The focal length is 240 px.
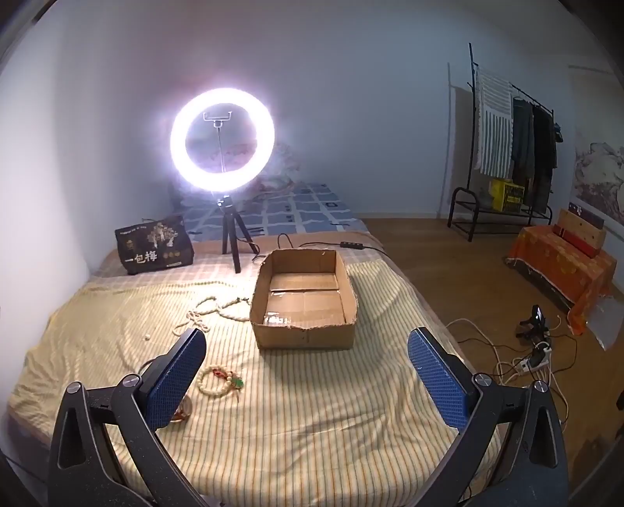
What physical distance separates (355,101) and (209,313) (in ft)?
5.863

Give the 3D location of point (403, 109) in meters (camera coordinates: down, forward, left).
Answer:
(-1.227, 1.565, -0.790)

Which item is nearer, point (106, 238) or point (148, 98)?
point (106, 238)

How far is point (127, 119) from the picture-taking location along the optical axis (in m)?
0.703

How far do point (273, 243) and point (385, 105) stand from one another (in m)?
1.586

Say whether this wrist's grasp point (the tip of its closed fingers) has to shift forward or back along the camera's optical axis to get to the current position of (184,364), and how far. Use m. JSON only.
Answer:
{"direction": "back", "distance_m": 0.047}

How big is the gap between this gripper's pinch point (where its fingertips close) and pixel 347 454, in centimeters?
23.0

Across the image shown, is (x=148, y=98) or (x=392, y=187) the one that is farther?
(x=392, y=187)

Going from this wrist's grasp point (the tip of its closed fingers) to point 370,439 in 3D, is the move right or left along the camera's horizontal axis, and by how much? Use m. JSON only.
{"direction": "right", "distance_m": 0.081}

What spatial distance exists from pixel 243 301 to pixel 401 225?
1.678 m

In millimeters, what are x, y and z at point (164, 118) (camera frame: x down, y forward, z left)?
(-828, 1052, 836)

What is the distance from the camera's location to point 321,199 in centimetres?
136.0

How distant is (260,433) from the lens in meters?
0.250

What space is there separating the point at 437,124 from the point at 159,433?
2.417 metres

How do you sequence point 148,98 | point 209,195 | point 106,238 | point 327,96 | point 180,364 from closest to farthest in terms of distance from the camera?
1. point 180,364
2. point 106,238
3. point 148,98
4. point 209,195
5. point 327,96

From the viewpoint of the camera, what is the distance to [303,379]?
1.092 feet

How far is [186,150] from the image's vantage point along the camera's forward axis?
1.635ft

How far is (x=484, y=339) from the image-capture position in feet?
2.403

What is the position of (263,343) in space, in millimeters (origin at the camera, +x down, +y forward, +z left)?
(134, 367, 70)

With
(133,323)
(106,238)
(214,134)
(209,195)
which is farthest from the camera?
(209,195)

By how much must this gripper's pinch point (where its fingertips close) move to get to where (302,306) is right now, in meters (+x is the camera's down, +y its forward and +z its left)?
(0.059, 0.351, 0.011)

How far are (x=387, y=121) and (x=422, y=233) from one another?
945 millimetres

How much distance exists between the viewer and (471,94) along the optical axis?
1.474 meters

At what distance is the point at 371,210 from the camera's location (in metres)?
1.966

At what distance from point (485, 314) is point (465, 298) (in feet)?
0.469

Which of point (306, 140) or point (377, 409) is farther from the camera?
point (306, 140)

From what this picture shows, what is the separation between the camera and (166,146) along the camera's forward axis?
1132mm
